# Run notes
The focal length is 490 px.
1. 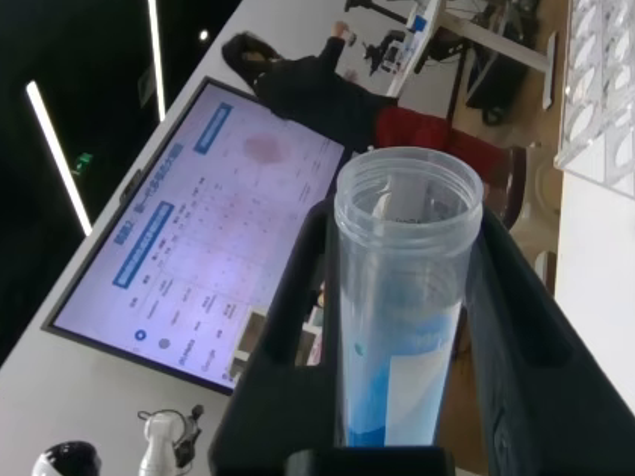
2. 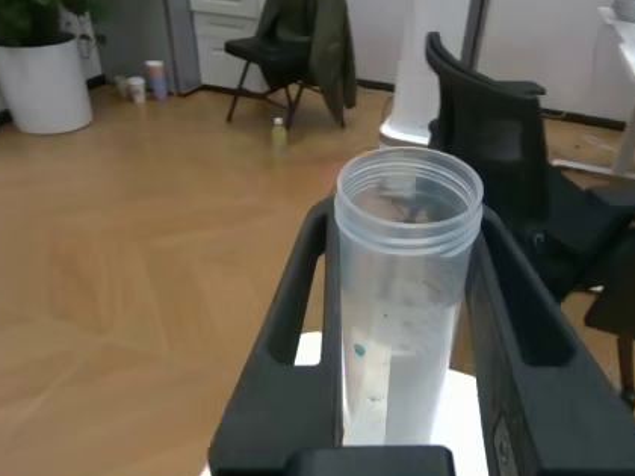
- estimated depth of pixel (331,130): 255 cm.
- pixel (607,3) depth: 240 cm.
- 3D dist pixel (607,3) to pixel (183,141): 228 cm.
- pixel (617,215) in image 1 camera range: 34 cm.
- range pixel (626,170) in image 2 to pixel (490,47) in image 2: 107 cm.
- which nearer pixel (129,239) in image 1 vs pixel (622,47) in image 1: Pixel (622,47) in image 1.
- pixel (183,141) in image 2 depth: 241 cm.
